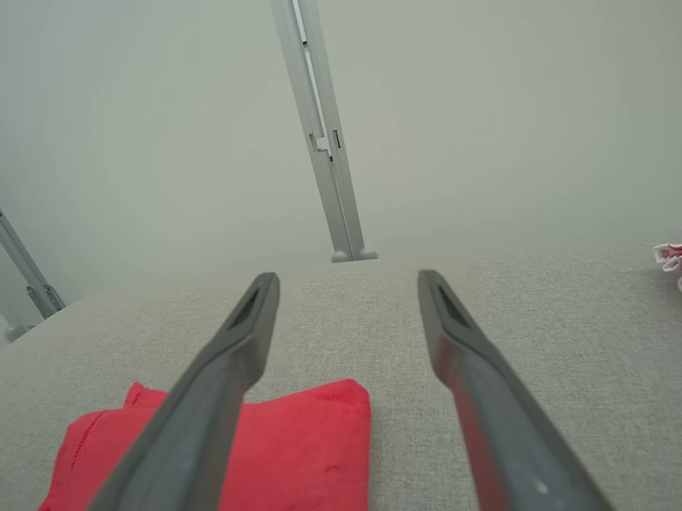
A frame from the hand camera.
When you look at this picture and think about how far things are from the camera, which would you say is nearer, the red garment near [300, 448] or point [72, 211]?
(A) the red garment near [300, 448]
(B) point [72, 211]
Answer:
(A) the red garment near [300, 448]
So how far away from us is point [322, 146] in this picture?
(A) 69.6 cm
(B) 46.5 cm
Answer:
(A) 69.6 cm
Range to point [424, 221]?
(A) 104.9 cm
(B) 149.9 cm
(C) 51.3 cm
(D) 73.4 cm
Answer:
(D) 73.4 cm
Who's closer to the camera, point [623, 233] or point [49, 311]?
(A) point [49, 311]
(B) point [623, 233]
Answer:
(B) point [623, 233]
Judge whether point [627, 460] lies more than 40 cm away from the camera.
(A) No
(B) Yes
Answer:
(A) No
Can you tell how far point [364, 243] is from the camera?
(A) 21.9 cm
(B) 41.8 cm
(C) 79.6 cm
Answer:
(C) 79.6 cm
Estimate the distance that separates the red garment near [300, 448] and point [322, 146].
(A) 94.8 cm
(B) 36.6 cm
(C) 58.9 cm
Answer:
(C) 58.9 cm
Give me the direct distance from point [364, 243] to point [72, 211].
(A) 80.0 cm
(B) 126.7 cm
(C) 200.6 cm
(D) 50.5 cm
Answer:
(A) 80.0 cm
